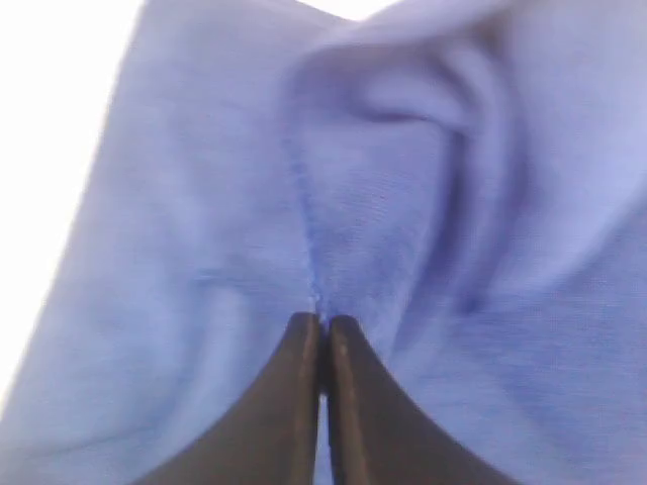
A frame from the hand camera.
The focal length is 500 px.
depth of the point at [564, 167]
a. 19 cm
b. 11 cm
a
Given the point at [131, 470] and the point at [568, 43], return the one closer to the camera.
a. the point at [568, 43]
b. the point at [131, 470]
a
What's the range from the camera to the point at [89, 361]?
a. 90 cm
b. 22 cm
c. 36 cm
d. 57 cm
b
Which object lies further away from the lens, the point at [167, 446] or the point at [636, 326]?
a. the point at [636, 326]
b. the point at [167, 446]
b
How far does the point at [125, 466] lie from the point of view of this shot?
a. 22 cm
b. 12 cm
a
